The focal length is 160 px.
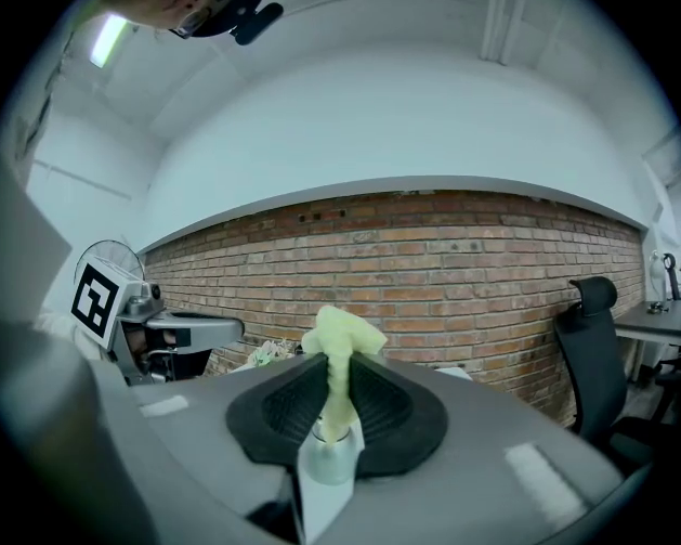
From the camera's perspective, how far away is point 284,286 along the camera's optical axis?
28.55 inches

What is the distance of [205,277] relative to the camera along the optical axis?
2.879ft

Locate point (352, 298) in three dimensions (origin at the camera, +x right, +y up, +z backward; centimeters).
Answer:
(4.7, -10.4, -64.6)

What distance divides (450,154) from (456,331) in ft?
2.223

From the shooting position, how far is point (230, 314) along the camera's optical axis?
793mm

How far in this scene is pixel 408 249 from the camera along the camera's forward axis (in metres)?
0.613

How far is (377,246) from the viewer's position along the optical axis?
64.4 cm

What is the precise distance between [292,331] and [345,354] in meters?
0.666

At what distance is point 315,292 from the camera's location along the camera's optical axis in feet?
2.249

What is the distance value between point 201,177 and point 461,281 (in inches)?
60.85

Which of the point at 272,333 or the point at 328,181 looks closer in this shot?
the point at 328,181

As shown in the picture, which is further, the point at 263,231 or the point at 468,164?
the point at 263,231

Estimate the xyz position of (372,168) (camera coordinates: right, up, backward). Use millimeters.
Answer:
(120, 382, -537)

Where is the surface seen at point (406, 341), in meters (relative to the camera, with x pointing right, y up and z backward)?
(0.253, -0.266, -0.578)

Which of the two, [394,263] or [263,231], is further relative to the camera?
[263,231]

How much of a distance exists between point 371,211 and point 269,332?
0.722 metres

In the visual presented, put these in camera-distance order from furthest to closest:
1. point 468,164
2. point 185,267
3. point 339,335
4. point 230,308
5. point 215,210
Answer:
1. point 185,267
2. point 230,308
3. point 215,210
4. point 468,164
5. point 339,335

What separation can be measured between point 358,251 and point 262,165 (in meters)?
0.624

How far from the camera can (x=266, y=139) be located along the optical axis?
26.73 inches

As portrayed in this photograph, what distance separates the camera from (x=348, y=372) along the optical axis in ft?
0.319

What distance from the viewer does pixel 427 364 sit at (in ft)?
1.802

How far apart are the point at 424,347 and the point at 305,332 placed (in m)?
0.489

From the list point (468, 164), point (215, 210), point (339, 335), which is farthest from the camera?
point (215, 210)
